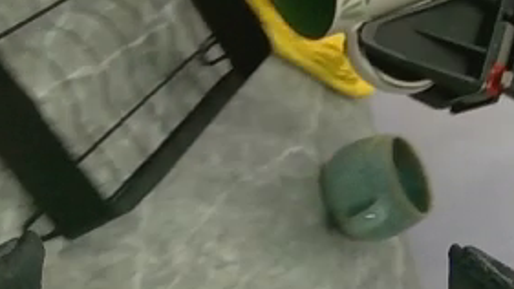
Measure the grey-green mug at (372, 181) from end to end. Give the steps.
Physical span ≈ 10.1 cm
Edges: (359, 140), (390, 235)
Span in the image = sqrt((390 - 359)^2 + (235 - 140)^2) = 100 px
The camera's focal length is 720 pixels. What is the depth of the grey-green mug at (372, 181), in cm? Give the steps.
Distance from the camera = focal length * physical span / span in the image = 720 * 10.1 / 100 = 72.7 cm
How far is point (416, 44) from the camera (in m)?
0.434
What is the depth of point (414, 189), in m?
0.758
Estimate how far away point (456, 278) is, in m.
0.142
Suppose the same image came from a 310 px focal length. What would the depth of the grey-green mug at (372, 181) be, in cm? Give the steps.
Distance from the camera = focal length * physical span / span in the image = 310 * 10.1 / 100 = 31.3 cm
